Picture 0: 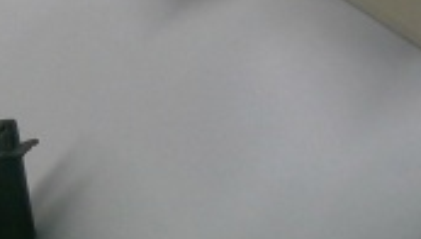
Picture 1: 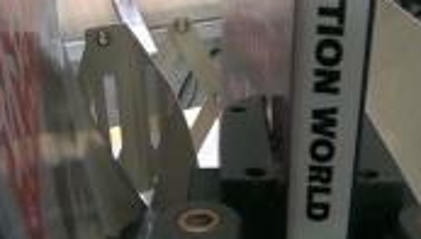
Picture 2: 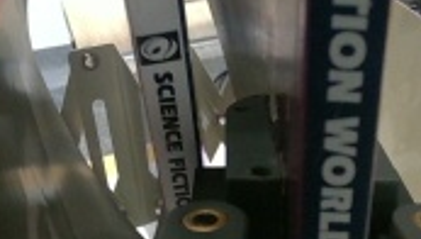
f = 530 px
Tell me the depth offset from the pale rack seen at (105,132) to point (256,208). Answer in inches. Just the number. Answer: -8.9
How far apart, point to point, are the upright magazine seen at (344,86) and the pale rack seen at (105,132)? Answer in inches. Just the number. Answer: 10.5
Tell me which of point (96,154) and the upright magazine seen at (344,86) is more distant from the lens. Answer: point (96,154)
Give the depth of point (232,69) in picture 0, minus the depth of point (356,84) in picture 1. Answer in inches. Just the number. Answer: 1.8
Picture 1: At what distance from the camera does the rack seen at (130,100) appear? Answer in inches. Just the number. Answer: 12.7
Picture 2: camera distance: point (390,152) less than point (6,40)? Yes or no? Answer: no
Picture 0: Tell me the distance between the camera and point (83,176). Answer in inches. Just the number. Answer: 4.0
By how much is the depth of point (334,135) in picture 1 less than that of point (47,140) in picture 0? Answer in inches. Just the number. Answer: 1.6
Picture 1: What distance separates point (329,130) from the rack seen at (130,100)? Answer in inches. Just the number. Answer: 10.4
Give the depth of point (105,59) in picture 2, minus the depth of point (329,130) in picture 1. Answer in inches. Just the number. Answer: 8.3
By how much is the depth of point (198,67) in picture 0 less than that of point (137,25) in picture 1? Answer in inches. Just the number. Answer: 68.8
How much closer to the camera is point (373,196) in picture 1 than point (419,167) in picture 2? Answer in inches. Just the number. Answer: 7.7
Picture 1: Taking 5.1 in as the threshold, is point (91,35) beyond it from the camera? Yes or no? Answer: yes
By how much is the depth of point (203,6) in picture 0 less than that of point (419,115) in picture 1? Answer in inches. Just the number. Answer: 6.8
